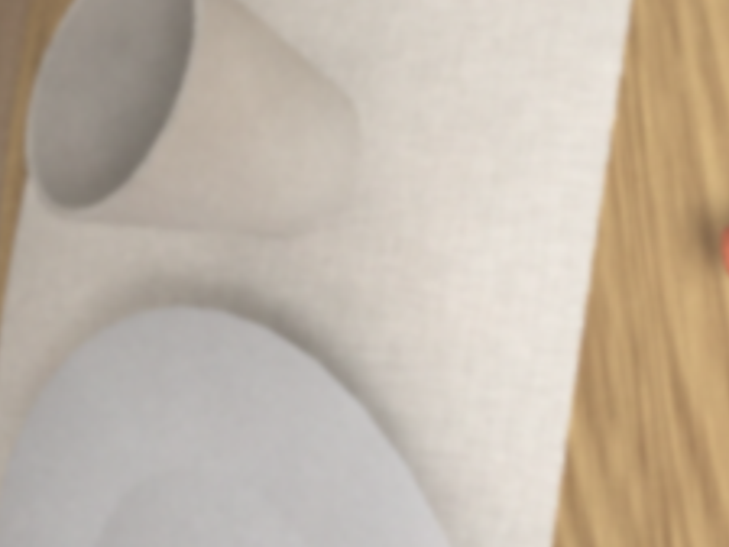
What's the camera's distance to the plate @ column 202, row 545 (centimetres)? A rough figure will do. Answer: about 28 cm
How far does the camera sit from the cup @ column 225, row 127 (centimetres)? A rough figure will do. Answer: about 22 cm
ok so the point at column 685, row 480 and the point at column 370, row 513, which one is further away from the camera in this shot Answer: the point at column 370, row 513
Give an estimate of the distance between the point at column 565, row 432 and the point at column 630, row 464. Use centimetres. A rough figure will do. Answer: about 2 cm
